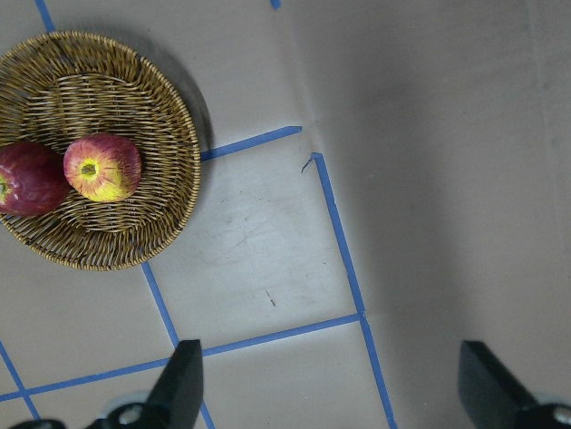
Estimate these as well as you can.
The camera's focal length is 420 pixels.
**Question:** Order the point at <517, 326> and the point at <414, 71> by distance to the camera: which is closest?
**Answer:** The point at <414, 71>

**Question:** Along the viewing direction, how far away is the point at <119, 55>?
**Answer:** 17 in

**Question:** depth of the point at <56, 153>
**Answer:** 18 in

